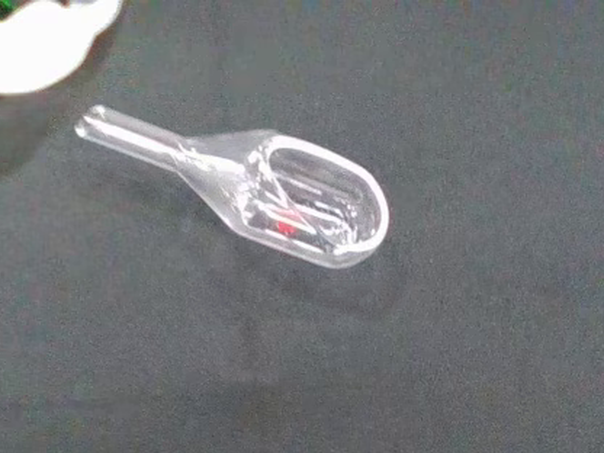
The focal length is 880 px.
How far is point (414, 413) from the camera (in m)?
0.291
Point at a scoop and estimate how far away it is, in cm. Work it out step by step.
Location: (285, 192)
Edges: (83, 116), (385, 231)
Size in pixels = √((385 - 83)² + (231 - 116)²) = 323 px
True size ≈ 11.6 cm
Distance = focal length · true size / size in pixels = 880 · 11.6 / 323 = 31.6 cm
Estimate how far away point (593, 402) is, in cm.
30.5
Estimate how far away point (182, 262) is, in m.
0.302
